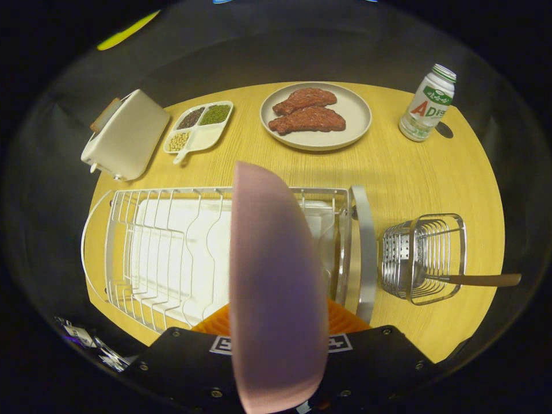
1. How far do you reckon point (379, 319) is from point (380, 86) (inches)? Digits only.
21.7
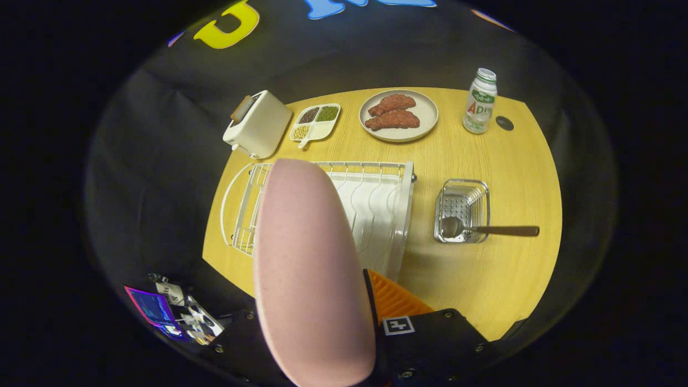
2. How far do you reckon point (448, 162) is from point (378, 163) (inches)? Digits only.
6.1
